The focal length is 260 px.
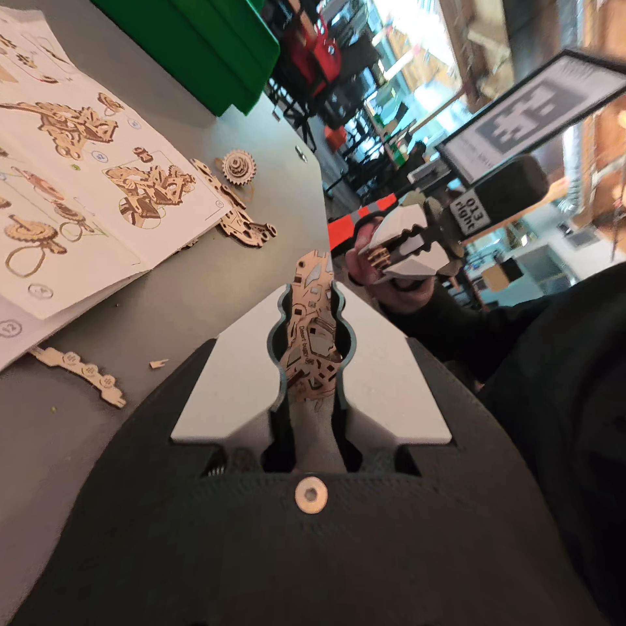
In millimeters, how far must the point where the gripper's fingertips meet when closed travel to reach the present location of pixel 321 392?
63

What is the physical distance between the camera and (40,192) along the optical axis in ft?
0.400

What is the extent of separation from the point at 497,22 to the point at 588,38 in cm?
183.6

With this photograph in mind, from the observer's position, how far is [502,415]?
282 mm

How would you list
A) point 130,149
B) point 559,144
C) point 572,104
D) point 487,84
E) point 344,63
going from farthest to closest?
point 487,84, point 559,144, point 344,63, point 572,104, point 130,149

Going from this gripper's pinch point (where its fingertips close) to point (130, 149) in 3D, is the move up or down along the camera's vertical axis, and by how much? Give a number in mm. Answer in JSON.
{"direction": "up", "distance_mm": 95}

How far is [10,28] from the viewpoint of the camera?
154mm

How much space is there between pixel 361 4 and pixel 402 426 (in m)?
3.130

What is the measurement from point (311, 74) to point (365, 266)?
7.596 feet

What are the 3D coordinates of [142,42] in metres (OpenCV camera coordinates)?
(-0.164, -0.259, 0.252)

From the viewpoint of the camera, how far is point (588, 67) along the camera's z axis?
1.739 feet

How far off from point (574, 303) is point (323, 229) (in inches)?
13.48

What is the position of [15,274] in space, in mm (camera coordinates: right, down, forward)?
(-99, -13, 88)

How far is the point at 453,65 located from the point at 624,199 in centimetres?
358.9

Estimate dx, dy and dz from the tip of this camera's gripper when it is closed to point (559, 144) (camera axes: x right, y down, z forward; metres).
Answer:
(3.720, -2.529, 3.809)

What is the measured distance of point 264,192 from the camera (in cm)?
32.8

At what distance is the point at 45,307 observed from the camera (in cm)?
8.8

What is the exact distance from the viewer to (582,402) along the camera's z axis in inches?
9.31

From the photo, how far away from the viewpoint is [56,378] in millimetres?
111

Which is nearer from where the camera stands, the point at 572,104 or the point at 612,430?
the point at 612,430

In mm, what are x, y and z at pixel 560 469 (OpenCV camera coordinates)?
(208, 132, 221)

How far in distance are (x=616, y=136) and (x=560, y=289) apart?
2318 millimetres

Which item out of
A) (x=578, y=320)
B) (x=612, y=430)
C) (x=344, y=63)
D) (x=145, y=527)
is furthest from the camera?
(x=344, y=63)

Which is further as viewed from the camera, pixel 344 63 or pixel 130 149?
pixel 344 63

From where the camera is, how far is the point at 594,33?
105.38 inches

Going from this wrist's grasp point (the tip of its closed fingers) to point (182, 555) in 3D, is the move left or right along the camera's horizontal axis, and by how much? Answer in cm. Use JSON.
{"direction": "left", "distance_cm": 2.1}

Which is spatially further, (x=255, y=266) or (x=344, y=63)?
(x=344, y=63)
